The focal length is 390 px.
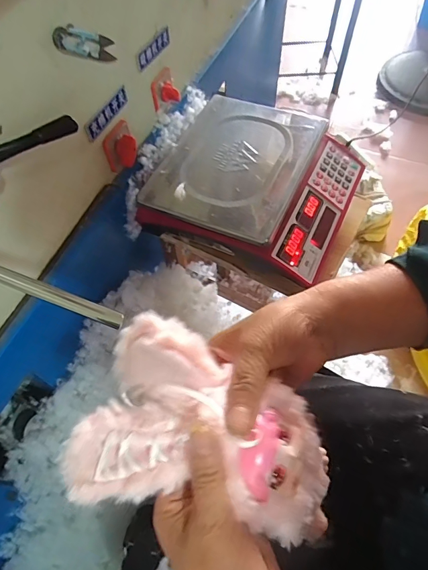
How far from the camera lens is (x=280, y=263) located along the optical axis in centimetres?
58.5

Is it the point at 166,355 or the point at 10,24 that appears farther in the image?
the point at 10,24

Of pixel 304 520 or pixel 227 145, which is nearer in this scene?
pixel 304 520

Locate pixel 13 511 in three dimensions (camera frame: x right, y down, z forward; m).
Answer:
(-0.317, 0.358, 0.614)

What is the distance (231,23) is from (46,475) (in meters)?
0.935

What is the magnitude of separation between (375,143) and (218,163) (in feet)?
3.386

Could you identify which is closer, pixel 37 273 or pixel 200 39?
pixel 37 273

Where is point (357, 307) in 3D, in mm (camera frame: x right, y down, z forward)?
(106, 17, 289)

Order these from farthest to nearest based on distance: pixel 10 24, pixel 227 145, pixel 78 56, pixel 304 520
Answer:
pixel 227 145 > pixel 78 56 > pixel 10 24 > pixel 304 520

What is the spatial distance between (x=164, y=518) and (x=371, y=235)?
114.9 cm

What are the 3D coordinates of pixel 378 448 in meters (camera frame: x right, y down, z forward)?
(0.165, 0.164, 0.390)

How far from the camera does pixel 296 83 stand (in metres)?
1.589

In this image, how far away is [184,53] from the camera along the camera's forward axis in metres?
0.695

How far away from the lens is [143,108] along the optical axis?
65.0 centimetres

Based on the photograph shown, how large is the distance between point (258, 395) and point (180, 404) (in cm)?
5.0

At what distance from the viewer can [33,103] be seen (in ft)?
1.397

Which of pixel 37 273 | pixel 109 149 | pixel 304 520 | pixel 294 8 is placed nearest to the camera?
pixel 304 520

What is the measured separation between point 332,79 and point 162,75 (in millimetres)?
1162

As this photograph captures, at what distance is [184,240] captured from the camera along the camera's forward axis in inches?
26.99

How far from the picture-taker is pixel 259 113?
2.276ft

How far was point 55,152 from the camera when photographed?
19.10 inches

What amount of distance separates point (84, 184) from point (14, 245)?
5.69 inches

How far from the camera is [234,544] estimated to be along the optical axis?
216 millimetres
